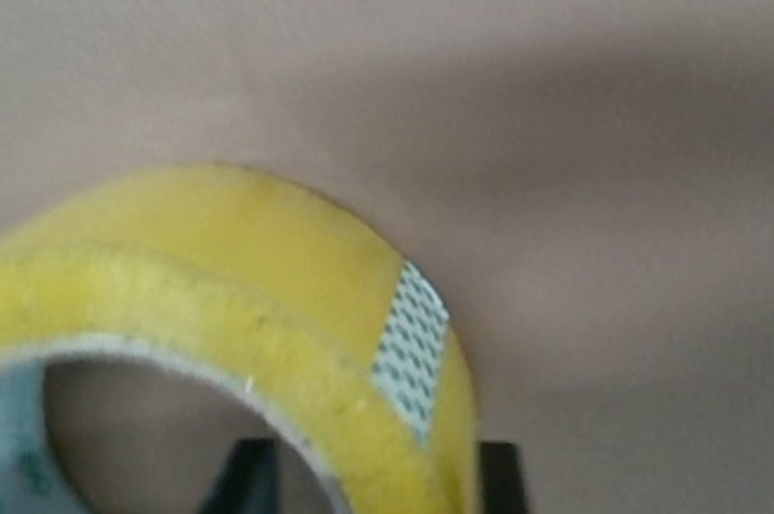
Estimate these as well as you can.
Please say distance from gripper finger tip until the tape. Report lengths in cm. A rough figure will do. 6
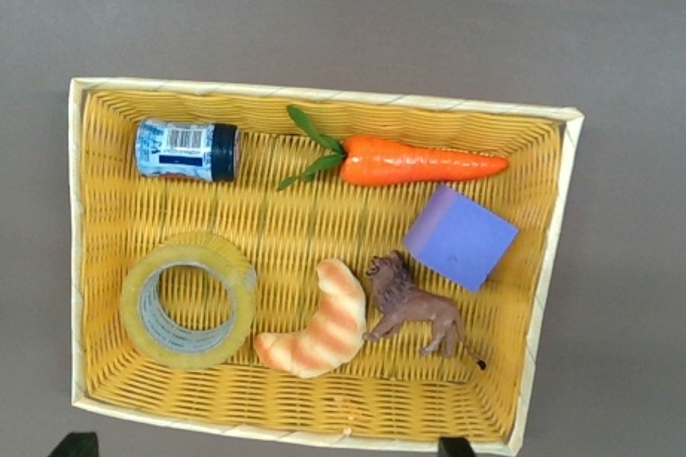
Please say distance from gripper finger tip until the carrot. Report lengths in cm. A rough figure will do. 33
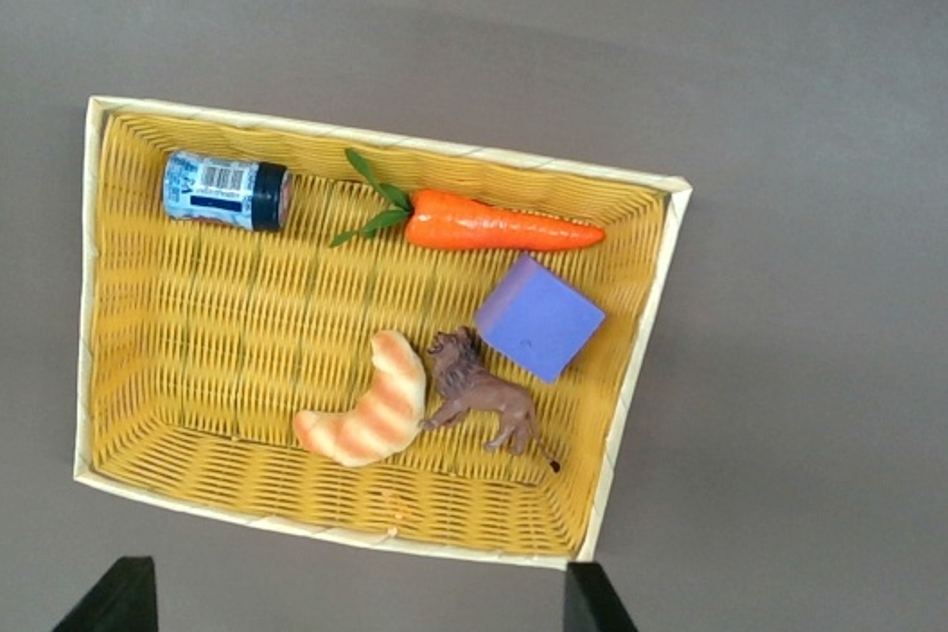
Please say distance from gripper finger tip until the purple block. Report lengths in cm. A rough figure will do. 33
